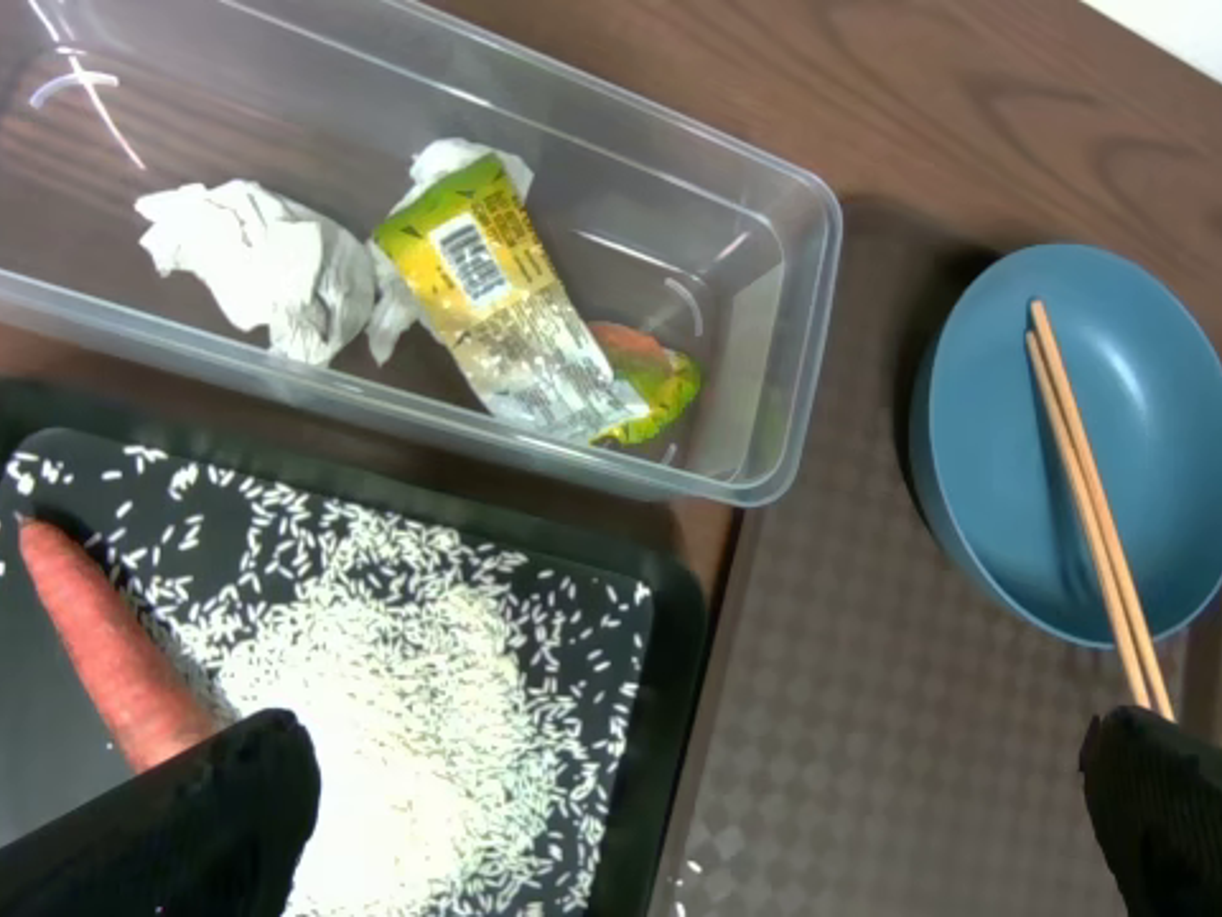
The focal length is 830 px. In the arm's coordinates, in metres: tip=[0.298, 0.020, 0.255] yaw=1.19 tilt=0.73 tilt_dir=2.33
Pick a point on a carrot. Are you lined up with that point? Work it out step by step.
Carrot: at (156, 717)
Going straight down, the gripper lands at: (462, 655)
Error right in the picture ≈ -0.102 m
Error up in the picture ≈ -0.019 m
Picture right, in the arm's axes = (cos(yaw), sin(yaw)) = (cos(1.19), sin(1.19)) = (0.372, 0.928)
Picture up, in the arm's axes = (-sin(yaw), cos(yaw)) = (-0.928, 0.372)
Move = error right · picture right + error up · picture up = -0.102 · (0.372, 0.928) + (-0.019) · (-0.928, 0.372) = (-0.020, -0.102) m
Goal = tip + move = (0.298, 0.020) + (-0.020, -0.102) = (0.278, -0.082) m
Length of the move = √((-0.020)² + (-0.102)²) = 0.104 m
Lined up (within 0.02 m)? 0.104 ≥ 0.02, so no
